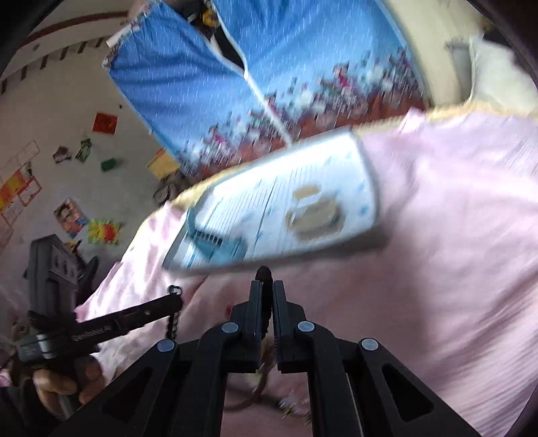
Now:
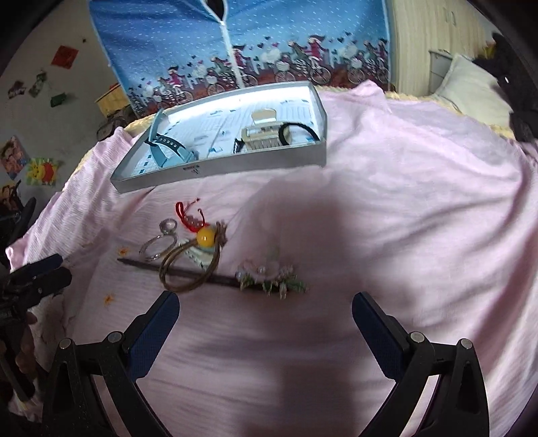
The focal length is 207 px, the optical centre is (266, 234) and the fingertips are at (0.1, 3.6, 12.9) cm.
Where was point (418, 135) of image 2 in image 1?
[477, 176]
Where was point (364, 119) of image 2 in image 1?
[419, 173]
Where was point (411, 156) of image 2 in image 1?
[476, 213]
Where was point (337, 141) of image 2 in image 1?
[394, 207]
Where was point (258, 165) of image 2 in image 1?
[310, 258]
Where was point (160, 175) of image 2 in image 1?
[209, 270]
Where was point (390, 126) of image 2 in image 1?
[447, 174]
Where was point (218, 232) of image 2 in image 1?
[267, 353]
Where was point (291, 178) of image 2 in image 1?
[350, 273]
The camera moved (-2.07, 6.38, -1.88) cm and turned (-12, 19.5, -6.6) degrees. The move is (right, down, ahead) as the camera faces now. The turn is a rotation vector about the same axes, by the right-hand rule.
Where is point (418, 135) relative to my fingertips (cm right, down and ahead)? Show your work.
Same point in image 1: (477, 176)
Lens distortion: too large to triangulate
Estimated depth: about 19.4 cm
Right of the camera: about 20.1 cm
Down from the camera: about -13.1 cm
From the fingertips = (right, down, depth) - fingertips = (20.1, -13.1, 19.4) - (0.1, 3.6, 12.9) = (20.0, -16.7, 6.5) cm
If I closed now, would that point be between the fingertips? no
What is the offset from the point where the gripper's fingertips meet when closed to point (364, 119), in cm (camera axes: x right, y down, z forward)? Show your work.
Same point in image 1: (419, 173)
Lens distortion: too large to triangulate
Estimated depth: about 22.5 cm
Right of the camera: about 13.4 cm
Down from the camera: about -15.5 cm
From the fingertips = (right, down, depth) - fingertips = (13.4, -15.5, 22.5) - (0.1, 3.6, 12.9) = (13.3, -19.1, 9.6) cm
If I closed now, would that point be between the fingertips? no
